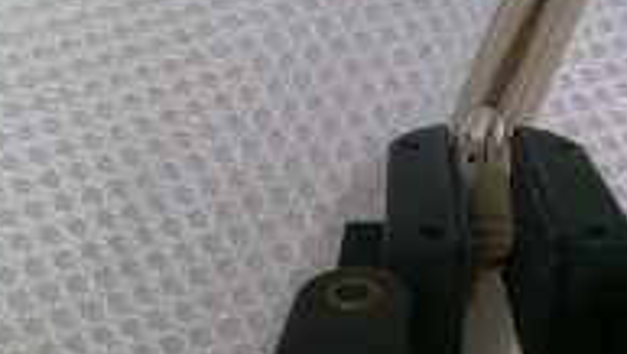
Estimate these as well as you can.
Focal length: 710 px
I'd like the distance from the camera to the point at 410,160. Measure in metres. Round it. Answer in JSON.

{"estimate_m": 0.09}

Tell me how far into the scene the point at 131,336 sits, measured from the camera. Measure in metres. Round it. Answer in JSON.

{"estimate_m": 0.11}

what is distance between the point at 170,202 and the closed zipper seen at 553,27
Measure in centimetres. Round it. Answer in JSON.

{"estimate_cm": 7}

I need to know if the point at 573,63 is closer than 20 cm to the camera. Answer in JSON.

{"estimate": true}

